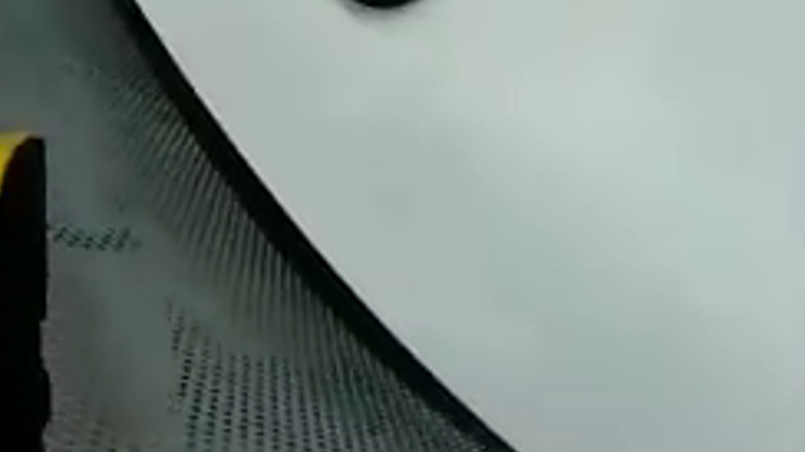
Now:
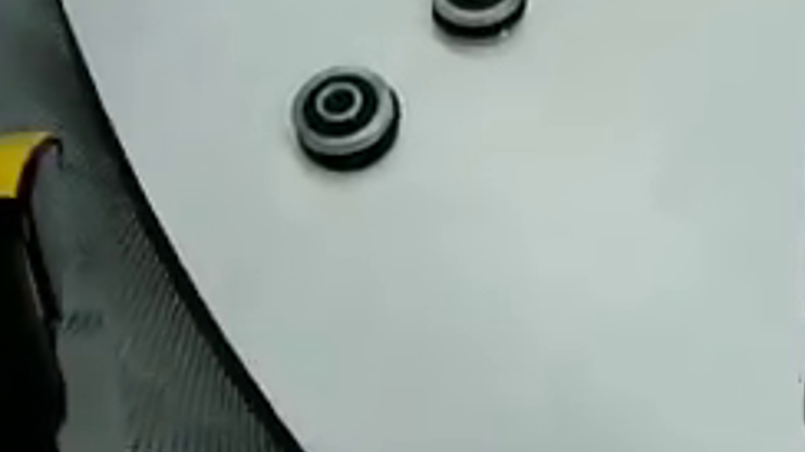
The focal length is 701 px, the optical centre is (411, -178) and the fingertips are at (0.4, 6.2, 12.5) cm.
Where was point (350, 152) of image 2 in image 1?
out of view
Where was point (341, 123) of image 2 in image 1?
out of view
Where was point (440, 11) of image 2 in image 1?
out of view
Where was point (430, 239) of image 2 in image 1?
[475, 87]
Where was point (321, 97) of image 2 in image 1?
out of view
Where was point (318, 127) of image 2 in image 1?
out of view
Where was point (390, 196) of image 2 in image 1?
[434, 35]
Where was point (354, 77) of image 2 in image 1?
out of view
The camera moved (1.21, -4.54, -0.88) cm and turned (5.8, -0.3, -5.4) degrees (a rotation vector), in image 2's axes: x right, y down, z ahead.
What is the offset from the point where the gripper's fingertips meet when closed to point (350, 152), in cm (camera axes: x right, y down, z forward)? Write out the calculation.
Same point in image 1: out of view, so can't triangulate
Depth ≈ 25.0 cm
Right of the camera ≈ -2.4 cm
Down from the camera ≈ 12.8 cm
From the fingertips = (right, down, depth) - fingertips = (-2.4, 12.8, 25.0) - (0.4, 6.2, 12.5) = (-2.8, 6.6, 12.5) cm
Would closing now pinch that exact spot? no
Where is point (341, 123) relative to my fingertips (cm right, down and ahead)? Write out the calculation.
Same point in image 1: out of view, so can't triangulate
Depth ≈ 25.6 cm
Right of the camera ≈ -2.7 cm
Down from the camera ≈ 11.8 cm
From the fingertips = (right, down, depth) - fingertips = (-2.7, 11.8, 25.6) - (0.4, 6.2, 12.5) = (-3.1, 5.6, 13.1) cm
Would closing now pinch that exact spot? no
